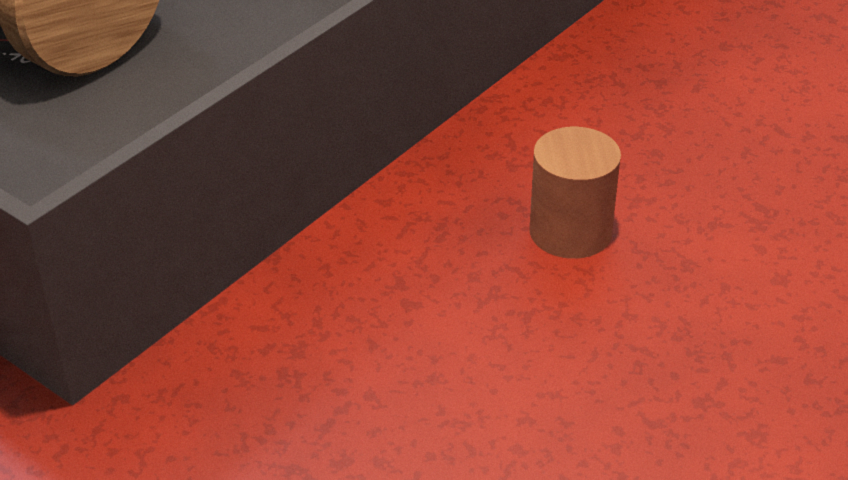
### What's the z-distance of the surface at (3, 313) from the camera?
44.1 cm

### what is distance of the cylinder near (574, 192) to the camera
47.6 cm

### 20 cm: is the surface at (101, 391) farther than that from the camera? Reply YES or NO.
YES

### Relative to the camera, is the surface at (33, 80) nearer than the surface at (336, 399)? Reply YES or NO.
NO

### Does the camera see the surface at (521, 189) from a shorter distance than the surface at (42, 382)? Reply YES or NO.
NO

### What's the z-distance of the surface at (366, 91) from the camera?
50.3 cm

